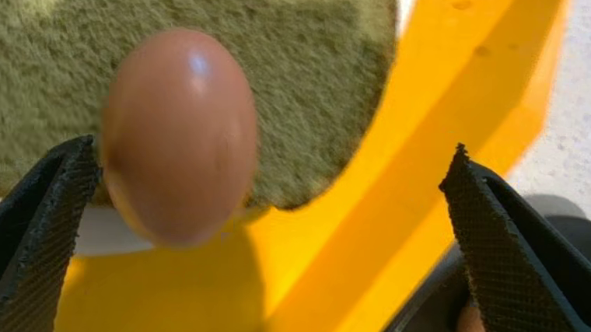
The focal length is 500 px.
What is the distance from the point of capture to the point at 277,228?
224mm

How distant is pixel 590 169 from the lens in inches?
12.78

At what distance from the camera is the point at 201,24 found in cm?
14.2

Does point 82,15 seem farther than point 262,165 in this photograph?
No

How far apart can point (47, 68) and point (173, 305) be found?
12.2cm

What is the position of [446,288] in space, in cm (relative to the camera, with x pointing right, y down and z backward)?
(8.0, 6.6, -28.2)

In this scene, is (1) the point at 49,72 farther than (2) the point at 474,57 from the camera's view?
No

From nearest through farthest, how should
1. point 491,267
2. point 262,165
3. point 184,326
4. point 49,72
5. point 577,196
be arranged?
point 491,267 → point 49,72 → point 262,165 → point 184,326 → point 577,196

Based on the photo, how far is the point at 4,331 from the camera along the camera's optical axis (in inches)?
2.66

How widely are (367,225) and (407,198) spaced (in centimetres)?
2.1

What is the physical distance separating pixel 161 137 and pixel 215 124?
1.3 cm

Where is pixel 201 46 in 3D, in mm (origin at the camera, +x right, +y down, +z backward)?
(-23, -29, -122)

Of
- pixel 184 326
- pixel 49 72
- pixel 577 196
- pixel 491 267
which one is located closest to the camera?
pixel 491 267

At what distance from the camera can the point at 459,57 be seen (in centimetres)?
23.7

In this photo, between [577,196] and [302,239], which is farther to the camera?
[577,196]

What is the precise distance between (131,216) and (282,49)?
6.8 cm

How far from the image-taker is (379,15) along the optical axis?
169 mm

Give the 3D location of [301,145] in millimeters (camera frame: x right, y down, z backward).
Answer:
(1, -6, -170)

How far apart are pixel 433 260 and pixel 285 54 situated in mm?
130

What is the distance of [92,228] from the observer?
15.8 cm

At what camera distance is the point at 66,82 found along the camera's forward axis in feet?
0.430

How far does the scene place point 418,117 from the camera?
240 millimetres

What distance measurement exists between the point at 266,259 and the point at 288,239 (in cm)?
1.3
